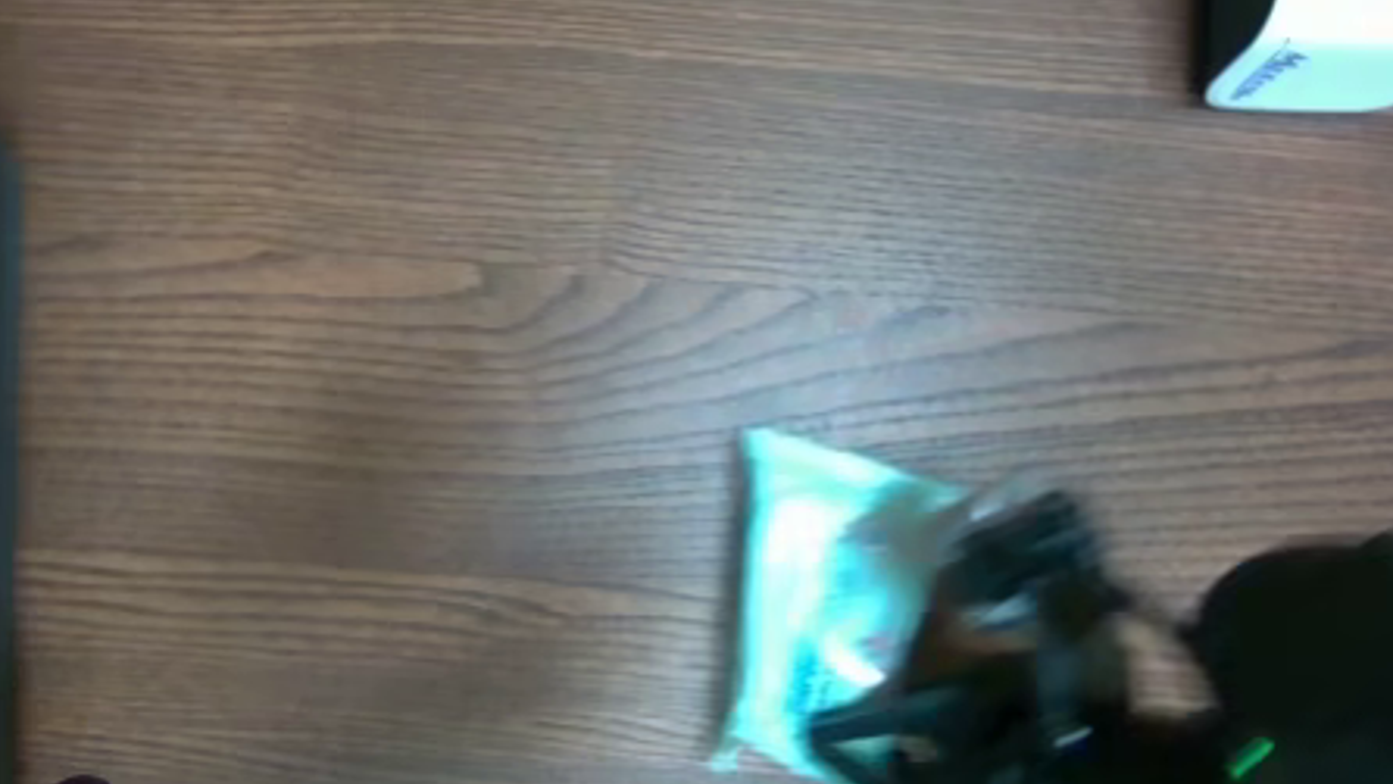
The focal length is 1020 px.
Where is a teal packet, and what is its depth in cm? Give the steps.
Pixel: (847, 526)
Opposite edges: (795, 769), (856, 456)
Span in pixels = √((856 - 795)² + (769 - 456)²) = 319 px
Real span ≈ 12.7 cm
Distance = focal length · real span / span in pixels = 1020 · 12.7 / 319 = 40.6 cm
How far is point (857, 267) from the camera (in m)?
0.407
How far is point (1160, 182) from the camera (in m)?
0.413
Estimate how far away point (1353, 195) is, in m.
0.417
